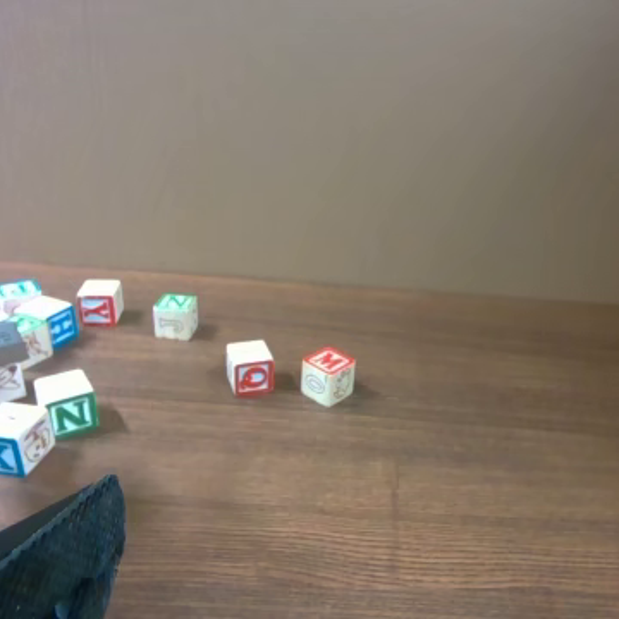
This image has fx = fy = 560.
**Teleop check — nudging the hand 500mm forward, would it still be short of the pale cube at x=11, y=435? Reply YES or NO.**
NO

**how much do we shift the wrist sideways to center the fingers on the pale cube at x=11, y=435**
Roughly 221mm to the left for the pale cube at x=11, y=435.

